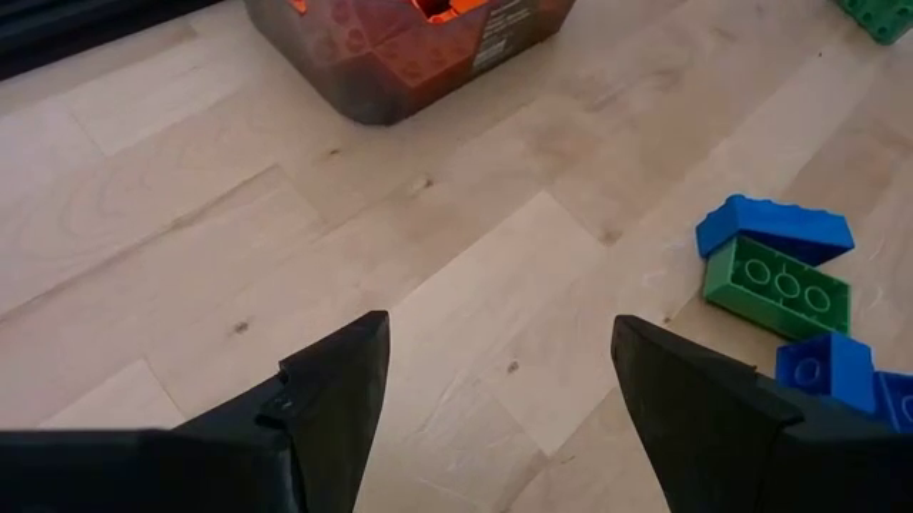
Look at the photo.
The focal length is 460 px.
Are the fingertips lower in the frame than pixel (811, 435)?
no
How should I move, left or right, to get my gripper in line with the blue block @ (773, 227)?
right
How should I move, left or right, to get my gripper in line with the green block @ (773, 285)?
right
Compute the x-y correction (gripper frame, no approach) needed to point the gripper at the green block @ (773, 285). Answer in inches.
right: 5.8 inches, down: 1.4 inches
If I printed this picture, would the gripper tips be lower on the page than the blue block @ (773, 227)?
yes
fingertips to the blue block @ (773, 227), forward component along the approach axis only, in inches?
5.1 inches
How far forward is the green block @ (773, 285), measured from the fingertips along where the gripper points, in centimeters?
11.6 centimeters
